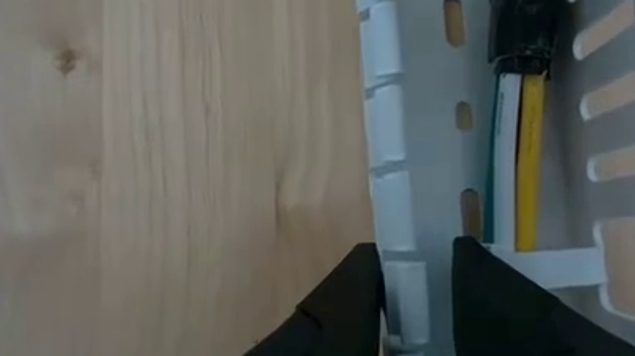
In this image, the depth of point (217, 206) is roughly one hundred twenty-eight millimetres.
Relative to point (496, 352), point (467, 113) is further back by forty-eight millimetres.
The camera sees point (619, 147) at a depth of one hundred three millimetres.
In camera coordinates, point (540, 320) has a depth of sixty-six millimetres.
